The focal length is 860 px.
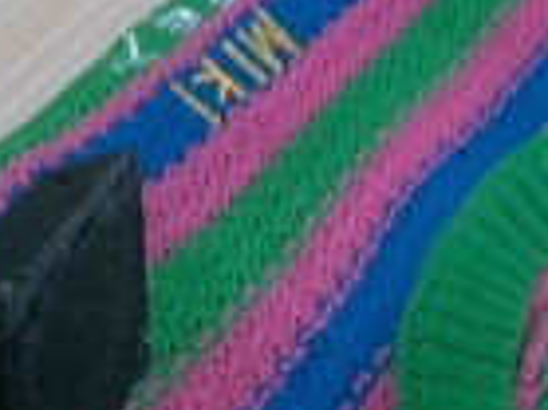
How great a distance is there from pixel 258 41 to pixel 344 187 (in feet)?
0.133

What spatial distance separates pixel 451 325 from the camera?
161mm

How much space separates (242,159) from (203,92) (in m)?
0.018

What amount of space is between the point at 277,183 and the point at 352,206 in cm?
1.6

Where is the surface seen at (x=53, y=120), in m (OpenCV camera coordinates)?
(-0.045, -0.018, 0.178)

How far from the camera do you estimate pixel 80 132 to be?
0.573ft

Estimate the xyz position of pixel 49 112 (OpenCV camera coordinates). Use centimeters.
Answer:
(-4.6, -1.9, 18.0)

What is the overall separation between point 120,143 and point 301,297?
48mm

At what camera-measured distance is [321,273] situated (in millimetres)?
167

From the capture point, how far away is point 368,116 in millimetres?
188

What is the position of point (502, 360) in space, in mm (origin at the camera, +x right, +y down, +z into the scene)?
(43, 29, 159)

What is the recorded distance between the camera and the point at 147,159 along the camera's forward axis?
174 millimetres

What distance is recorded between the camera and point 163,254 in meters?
0.164

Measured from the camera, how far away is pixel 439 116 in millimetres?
189

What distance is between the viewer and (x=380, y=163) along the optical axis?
0.596 feet

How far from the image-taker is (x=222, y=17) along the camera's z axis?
0.634 ft
